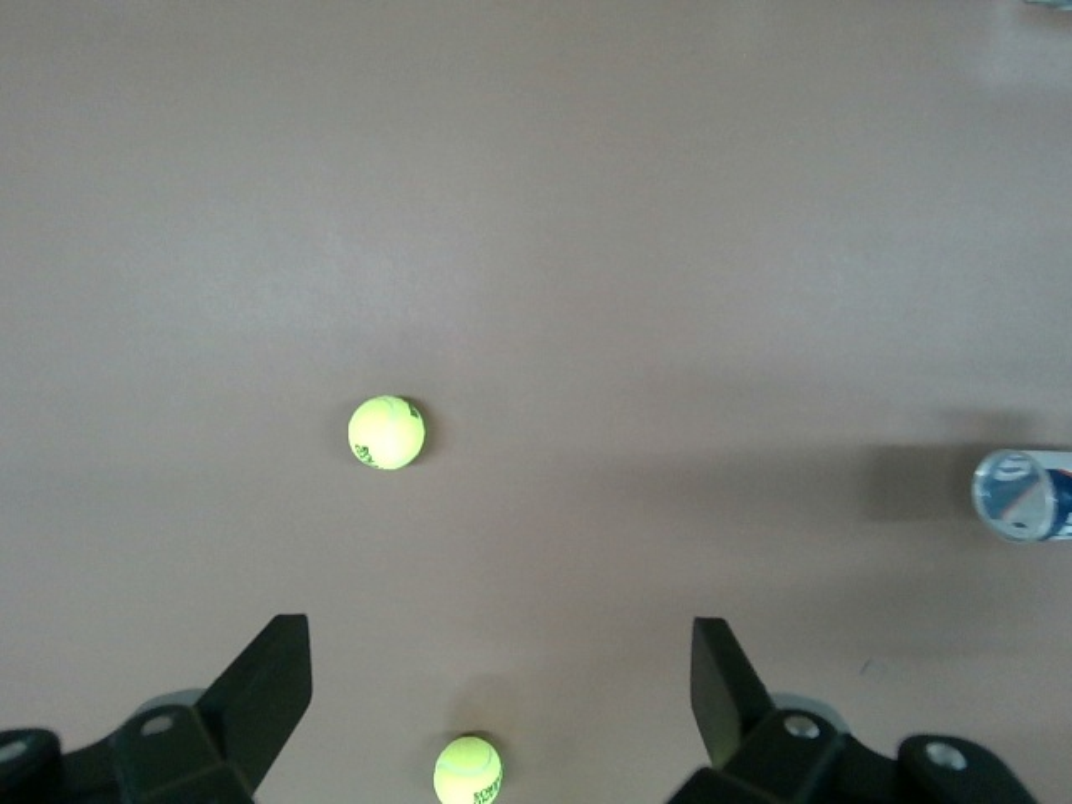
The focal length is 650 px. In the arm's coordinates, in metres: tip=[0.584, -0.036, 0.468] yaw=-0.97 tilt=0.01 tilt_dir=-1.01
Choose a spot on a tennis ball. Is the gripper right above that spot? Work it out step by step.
Tennis ball: pixel (386, 426)
Going straight down, the gripper lands at: (527, 430)
Offset right in the picture ≈ -0.126 m
Offset up in the picture ≈ 0.012 m
Picture right, in the arm's axes = (cos(yaw), sin(yaw)) = (cos(-0.97), sin(-0.97)) = (0.565, -0.825)
Picture up, in the arm's axes = (-sin(yaw), cos(yaw)) = (0.825, 0.565)
Move = offset right × picture right + offset up × picture up = -0.126 × (0.565, -0.825) + 0.012 × (0.825, 0.565) = (-0.061, 0.111) m
Goal = tip + move = (0.584, -0.036) + (-0.061, 0.111) = (0.523, 0.075) m
Distance to move = √((-0.061)² + 0.111²) = 0.127 m
Lined up (within 0.02 m)? 0.127 ≥ 0.02, so no
